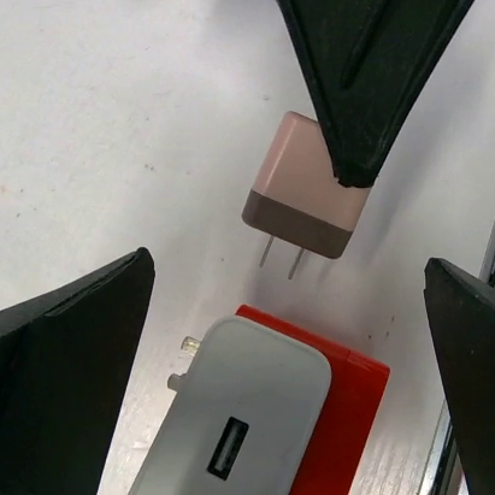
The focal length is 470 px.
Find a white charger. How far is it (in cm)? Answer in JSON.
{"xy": [237, 429], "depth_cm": 10.4}
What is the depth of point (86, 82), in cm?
27.3
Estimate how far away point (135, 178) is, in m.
0.25
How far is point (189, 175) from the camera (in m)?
0.25
